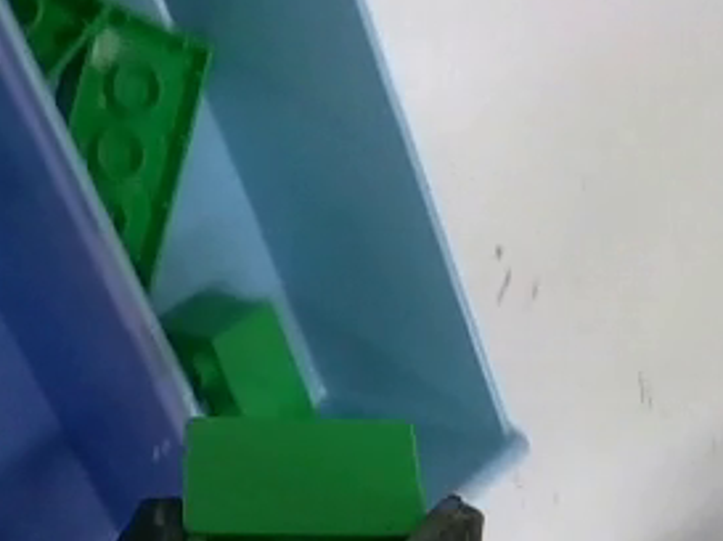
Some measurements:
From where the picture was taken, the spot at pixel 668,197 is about 40.4 centimetres away.
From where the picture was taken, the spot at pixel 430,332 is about 25.3 centimetres away.
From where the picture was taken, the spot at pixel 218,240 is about 27.7 centimetres away.
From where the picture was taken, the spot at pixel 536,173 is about 35.8 centimetres away.
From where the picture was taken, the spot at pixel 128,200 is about 25.4 centimetres away.
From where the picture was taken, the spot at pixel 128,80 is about 25.2 centimetres away.
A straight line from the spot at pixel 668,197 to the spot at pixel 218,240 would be 19.7 centimetres long.
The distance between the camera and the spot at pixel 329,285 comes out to 27.4 centimetres.
